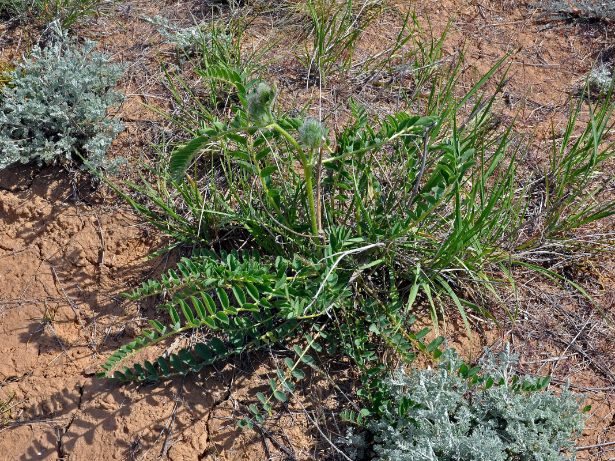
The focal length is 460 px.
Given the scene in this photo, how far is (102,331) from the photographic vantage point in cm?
198

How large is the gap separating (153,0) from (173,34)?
497 millimetres

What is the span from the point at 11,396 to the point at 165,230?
0.88m

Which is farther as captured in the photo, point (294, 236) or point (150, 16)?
point (150, 16)

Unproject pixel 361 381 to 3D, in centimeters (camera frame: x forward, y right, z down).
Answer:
(183, 21, 60)

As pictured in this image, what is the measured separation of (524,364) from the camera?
1902 mm

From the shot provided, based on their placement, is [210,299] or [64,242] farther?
[64,242]

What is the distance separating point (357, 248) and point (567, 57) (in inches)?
90.5

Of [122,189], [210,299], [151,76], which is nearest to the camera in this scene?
[210,299]

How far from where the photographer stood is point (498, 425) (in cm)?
163

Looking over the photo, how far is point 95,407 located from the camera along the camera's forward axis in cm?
180

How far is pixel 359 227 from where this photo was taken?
1.87 meters

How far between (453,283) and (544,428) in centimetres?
65

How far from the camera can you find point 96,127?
2.37 metres

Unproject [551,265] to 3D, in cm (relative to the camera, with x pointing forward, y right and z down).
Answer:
(214, 113, 16)

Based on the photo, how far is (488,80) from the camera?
9.24 feet

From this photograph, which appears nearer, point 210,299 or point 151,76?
point 210,299

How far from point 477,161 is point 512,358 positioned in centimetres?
101

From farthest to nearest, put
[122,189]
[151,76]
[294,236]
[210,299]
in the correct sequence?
1. [151,76]
2. [122,189]
3. [294,236]
4. [210,299]

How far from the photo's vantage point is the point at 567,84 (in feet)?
9.26

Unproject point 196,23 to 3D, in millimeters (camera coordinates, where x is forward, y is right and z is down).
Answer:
(2856, -680, -1273)

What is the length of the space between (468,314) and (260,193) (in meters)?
1.05

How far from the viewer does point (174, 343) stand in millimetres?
1883
